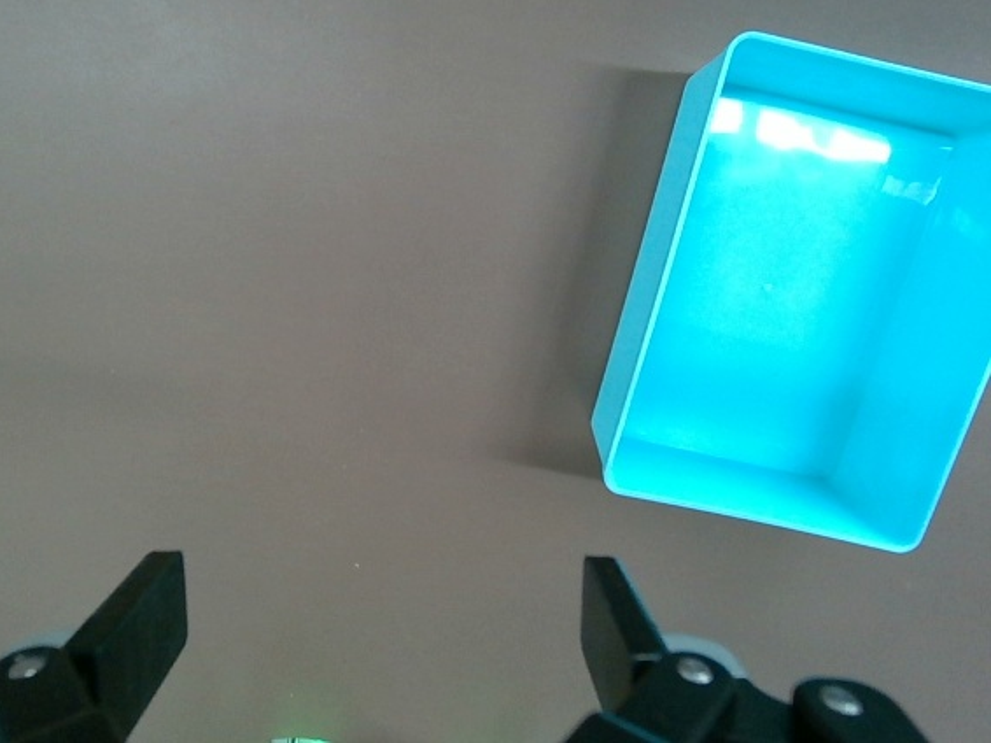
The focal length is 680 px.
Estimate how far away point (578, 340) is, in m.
0.57
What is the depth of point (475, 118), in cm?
53.2
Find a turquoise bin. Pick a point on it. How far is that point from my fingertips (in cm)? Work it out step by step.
Where the fingertips would meet: at (390, 572), depth ≈ 16.4 cm
Turquoise bin: at (794, 382), depth ≈ 56.9 cm
Ahead = object depth − fingertip depth = 56.9 − 16.4 = 40.5 cm
Right of the fingertips ≈ 31.4 cm
Down from the fingertips ≈ -1.1 cm
Straight-line distance = √(ahead² + right² + down²) = √(40.5² + 31.4² + (-1.1)²) = 51.3 cm
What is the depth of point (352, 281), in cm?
56.1
